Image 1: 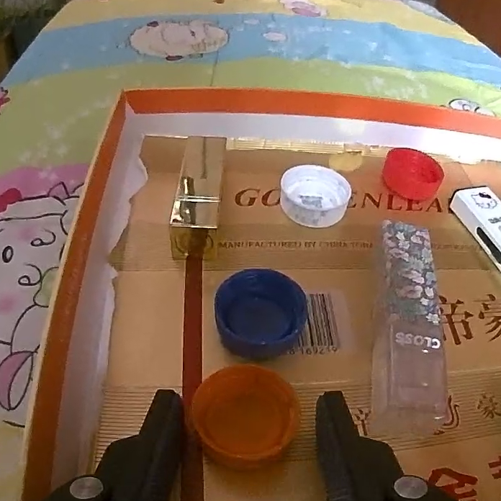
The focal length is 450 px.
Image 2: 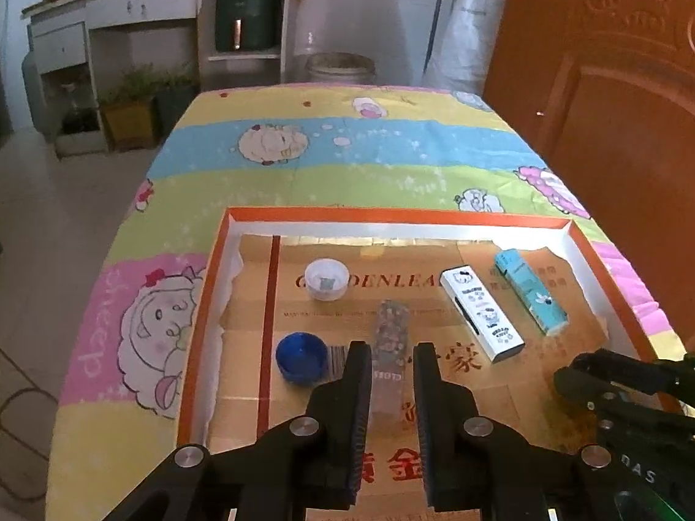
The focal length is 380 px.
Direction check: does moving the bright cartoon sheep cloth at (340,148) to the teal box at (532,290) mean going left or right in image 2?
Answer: right
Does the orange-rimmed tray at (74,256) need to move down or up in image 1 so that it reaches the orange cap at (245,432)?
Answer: down
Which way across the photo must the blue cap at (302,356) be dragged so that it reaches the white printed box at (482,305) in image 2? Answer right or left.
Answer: right
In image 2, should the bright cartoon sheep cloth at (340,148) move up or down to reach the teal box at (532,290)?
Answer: down
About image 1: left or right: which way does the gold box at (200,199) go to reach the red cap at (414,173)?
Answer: right
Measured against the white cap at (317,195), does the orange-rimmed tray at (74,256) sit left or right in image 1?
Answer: left
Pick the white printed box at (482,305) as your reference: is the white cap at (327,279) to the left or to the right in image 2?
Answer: left
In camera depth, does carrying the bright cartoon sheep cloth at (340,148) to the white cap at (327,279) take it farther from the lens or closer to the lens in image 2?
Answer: closer
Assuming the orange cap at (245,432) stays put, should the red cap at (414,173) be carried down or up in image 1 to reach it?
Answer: down
